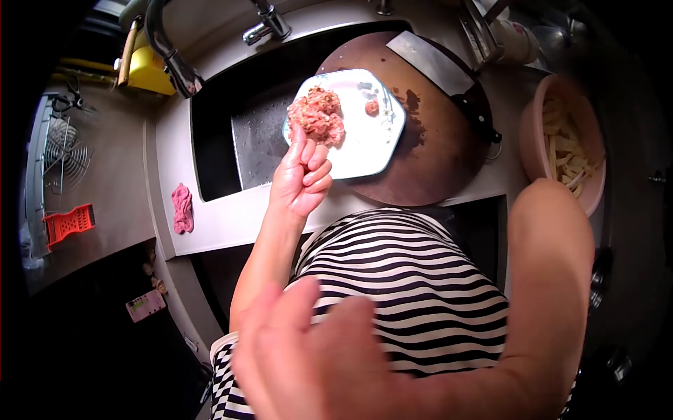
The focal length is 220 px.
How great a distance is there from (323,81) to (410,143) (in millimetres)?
197

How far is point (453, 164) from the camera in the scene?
366 millimetres

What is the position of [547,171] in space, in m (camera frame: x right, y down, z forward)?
(0.363, -0.086, 0.259)

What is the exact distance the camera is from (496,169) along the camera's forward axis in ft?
1.259

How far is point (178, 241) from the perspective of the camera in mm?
502

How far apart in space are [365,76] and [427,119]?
0.452 feet

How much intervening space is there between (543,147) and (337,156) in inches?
15.40

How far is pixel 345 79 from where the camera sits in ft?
1.078

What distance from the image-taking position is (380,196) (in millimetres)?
395

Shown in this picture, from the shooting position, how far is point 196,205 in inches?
18.58

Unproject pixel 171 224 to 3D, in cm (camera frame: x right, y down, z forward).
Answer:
(-53.2, 1.7, 48.7)

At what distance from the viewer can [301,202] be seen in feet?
0.873

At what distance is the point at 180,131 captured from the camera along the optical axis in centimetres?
43.4

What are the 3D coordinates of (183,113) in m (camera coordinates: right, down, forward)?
(-0.472, -0.301, 0.423)

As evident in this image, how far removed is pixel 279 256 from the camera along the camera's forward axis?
0.921 ft

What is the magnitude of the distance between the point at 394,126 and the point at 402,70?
0.424 ft
